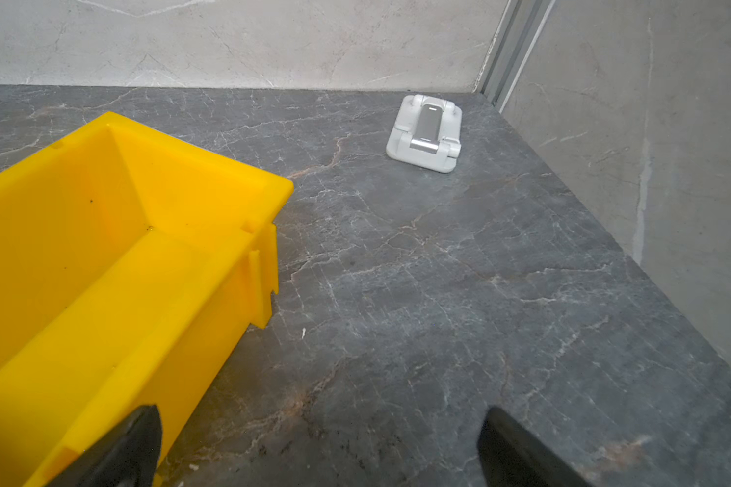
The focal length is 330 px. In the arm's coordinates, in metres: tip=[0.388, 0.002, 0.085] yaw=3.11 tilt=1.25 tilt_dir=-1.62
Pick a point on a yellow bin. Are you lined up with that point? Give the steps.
Yellow bin: at (68, 298)
Where the gripper would land, going straight down: (320, 480)
Offset right in the image ≈ -0.150 m
Offset up in the image ≈ 0.076 m
Image right, in the arm's axes = (cos(yaw), sin(yaw)) = (cos(3.11), sin(3.11)) = (-1.000, 0.032)
Image up, in the arm's axes = (-sin(yaw), cos(yaw)) = (-0.032, -1.000)
Move = offset right × image right + offset up × image up = -0.150 × (-1.000, 0.032) + 0.076 × (-0.032, -1.000) = (0.148, -0.081) m
Target = tip + move = (0.388, 0.002) + (0.148, -0.081) = (0.536, -0.079) m
Length of the move = √(0.148² + (-0.081)²) = 0.169 m
Lined up (within 0.02 m)? 0.169 ≥ 0.02, so no
